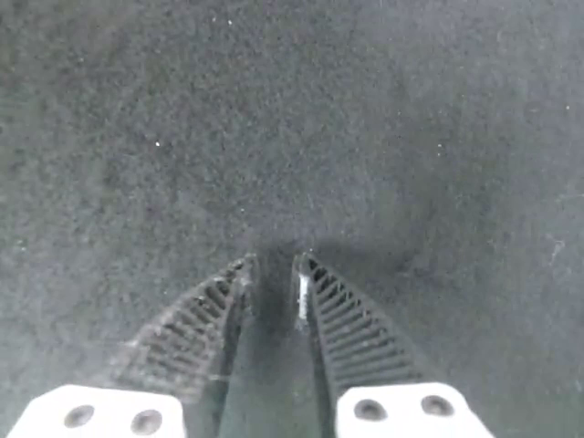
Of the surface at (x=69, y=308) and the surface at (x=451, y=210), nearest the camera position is the surface at (x=69, y=308).
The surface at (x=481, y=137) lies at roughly 16.1 centimeters from the camera.
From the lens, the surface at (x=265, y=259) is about 14.1 centimeters away.
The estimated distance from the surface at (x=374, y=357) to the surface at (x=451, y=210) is 8.9 centimeters.
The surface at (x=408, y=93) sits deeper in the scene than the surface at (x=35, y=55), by 2.6 centimeters.
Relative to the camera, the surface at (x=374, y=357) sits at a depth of 8.6 centimeters.
